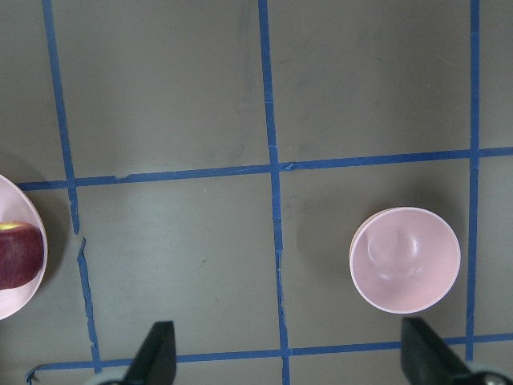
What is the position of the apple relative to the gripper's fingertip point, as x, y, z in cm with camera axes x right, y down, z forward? (-26.1, 0.8, 23.1)
